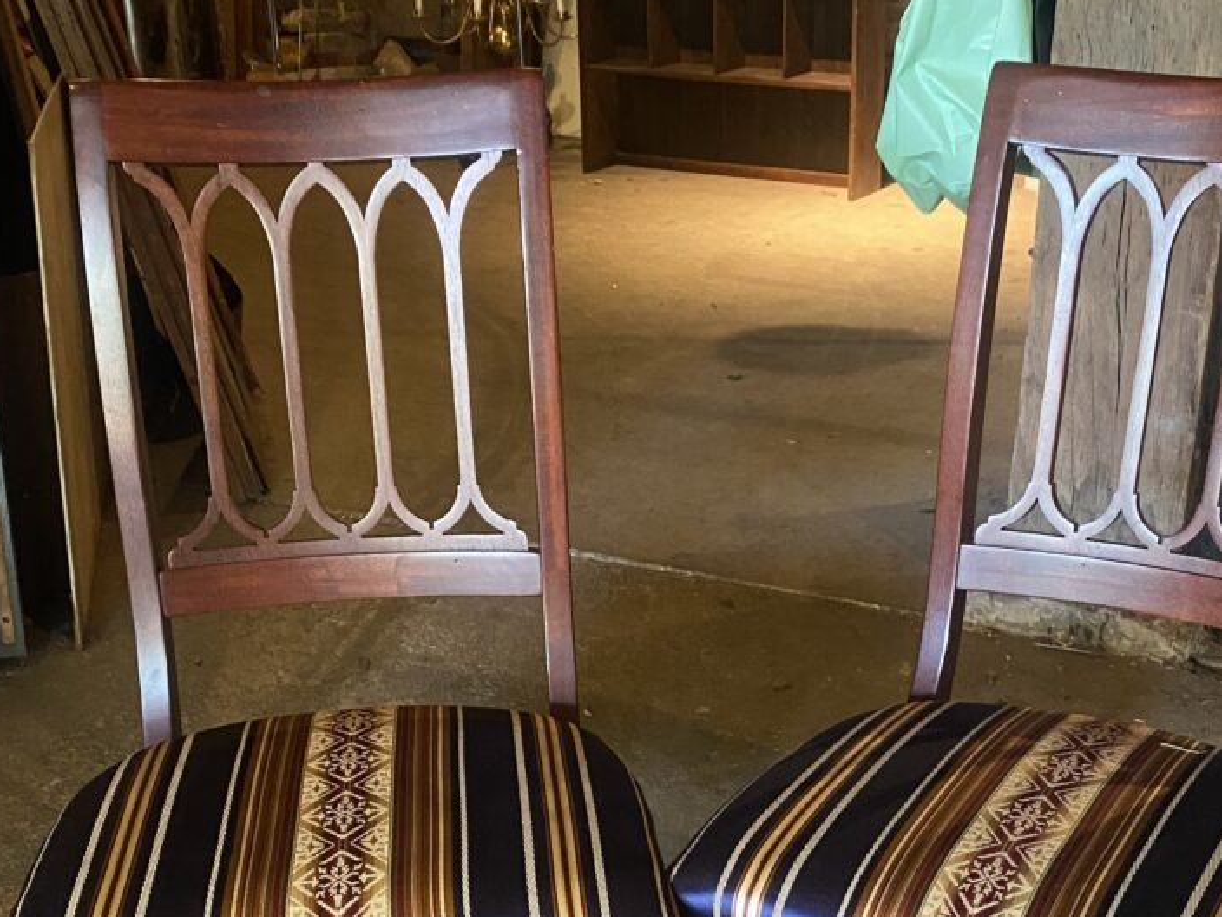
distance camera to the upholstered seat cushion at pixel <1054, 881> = 187 cm.
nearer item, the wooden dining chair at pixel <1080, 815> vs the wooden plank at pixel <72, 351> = The wooden dining chair.
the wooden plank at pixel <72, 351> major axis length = 63 cm.
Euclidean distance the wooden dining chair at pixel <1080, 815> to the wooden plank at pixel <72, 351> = 165 cm.
